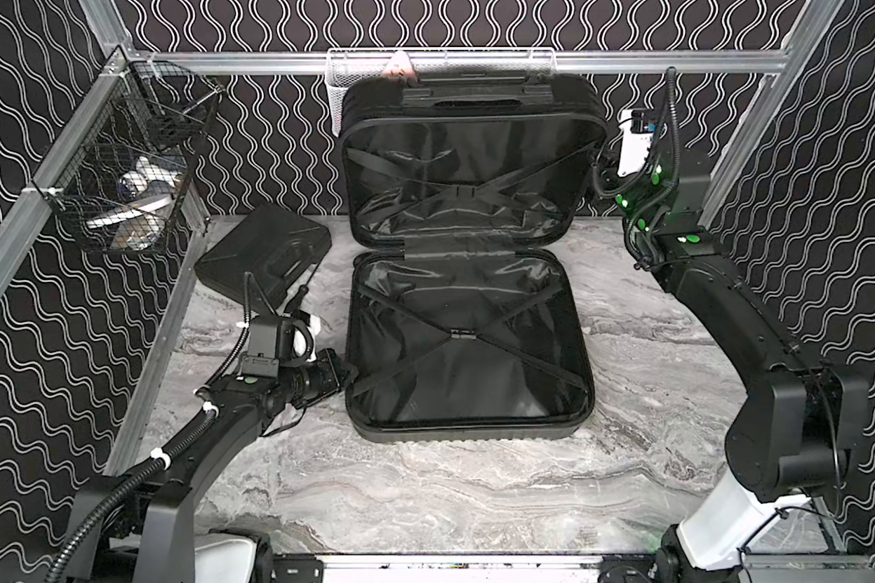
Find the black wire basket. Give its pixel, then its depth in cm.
(119, 179), 85.4 cm
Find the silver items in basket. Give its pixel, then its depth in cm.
(137, 223), 84.1 cm
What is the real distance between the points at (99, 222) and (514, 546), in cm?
77.8
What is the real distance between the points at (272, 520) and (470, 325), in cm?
47.5
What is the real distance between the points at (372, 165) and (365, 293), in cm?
27.1
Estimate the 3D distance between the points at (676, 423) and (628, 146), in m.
0.505
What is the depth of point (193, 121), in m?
0.893
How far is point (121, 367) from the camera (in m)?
0.960
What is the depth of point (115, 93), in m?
0.878
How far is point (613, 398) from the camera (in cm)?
94.5
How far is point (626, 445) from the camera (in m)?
0.892
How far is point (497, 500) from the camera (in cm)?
84.0
